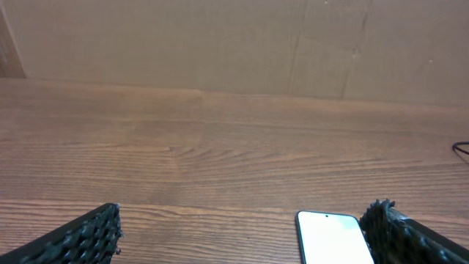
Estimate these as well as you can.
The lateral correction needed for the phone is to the right.
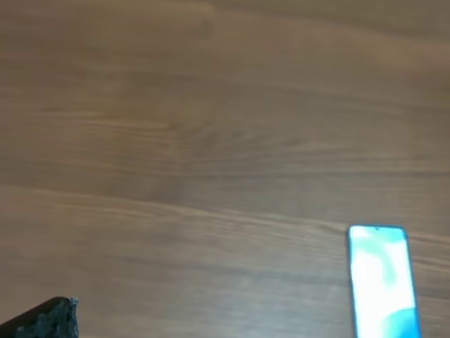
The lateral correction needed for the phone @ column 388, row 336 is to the right.
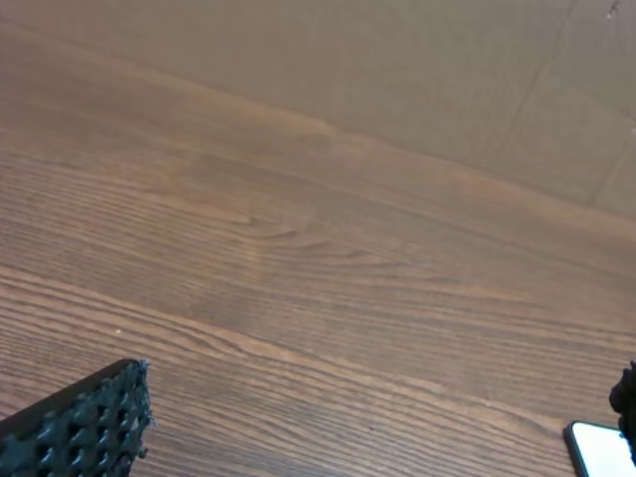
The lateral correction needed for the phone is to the right.
